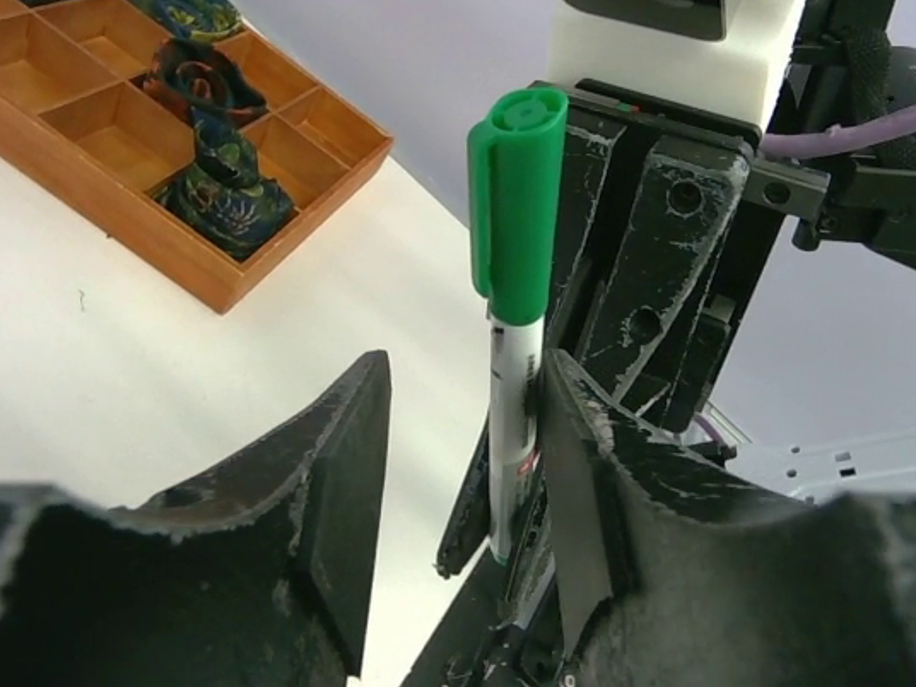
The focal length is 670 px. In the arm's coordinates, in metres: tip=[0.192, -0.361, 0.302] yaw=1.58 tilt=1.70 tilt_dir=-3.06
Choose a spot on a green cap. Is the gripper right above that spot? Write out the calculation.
Green cap: at (515, 149)
Spot straight below the gripper: below the image
Error right in the image: about -0.023 m
Error up in the image: about -0.010 m (measured parallel to the ground, though from here the point appears above the landing spot)
Image right, in the arm's axes = (cos(yaw), sin(yaw)) = (cos(1.58), sin(1.58)) = (-0.009, 1.000)
Image up, in the arm's axes = (-sin(yaw), cos(yaw)) = (-1.000, -0.009)
Move = error right * image right + error up * image up = -0.023 * (-0.009, 1.000) + (-0.010) * (-1.000, -0.009) = (0.010, -0.023) m
New position = tip + move = (0.192, -0.361) + (0.010, -0.023) = (0.202, -0.384) m
Distance to move = sqrt(0.010^2 + (-0.023)^2) = 0.025 m
Lined up (within 0.02 m)? 0.025 >= 0.02, so no
